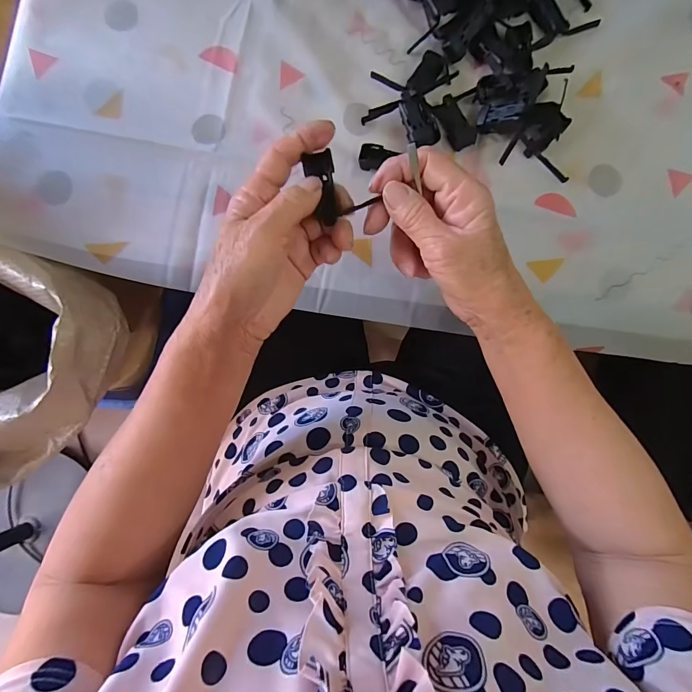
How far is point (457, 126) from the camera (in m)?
0.35
